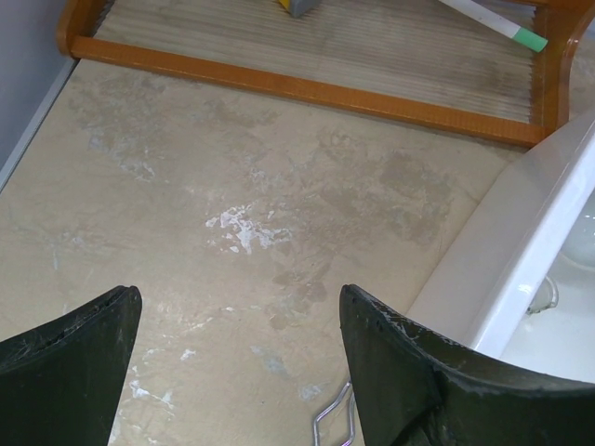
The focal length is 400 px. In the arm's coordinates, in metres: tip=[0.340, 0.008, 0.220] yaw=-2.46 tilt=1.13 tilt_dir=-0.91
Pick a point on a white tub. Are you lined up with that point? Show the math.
White tub: pixel (579, 341)
Spot straight below the gripper: (237, 322)
Offset right in the image ≈ 0.304 m
Offset up in the image ≈ -0.015 m
Image right, in the arm's axes = (cos(yaw), sin(yaw)) = (cos(-2.46), sin(-2.46)) = (-0.777, -0.630)
Image up, in the arm's axes = (-sin(yaw), cos(yaw)) = (0.630, -0.777)
Move = offset right × image right + offset up × image up = 0.304 × (-0.777, -0.630) + (-0.015) × (0.630, -0.777) = (-0.246, -0.180) m
Target = tip + move = (0.340, 0.008) + (-0.246, -0.180) = (0.094, -0.172) m
Distance to move = √((-0.246)² + (-0.180)²) = 0.305 m
Lined up (within 0.02 m)? 0.305 ≥ 0.02, so no
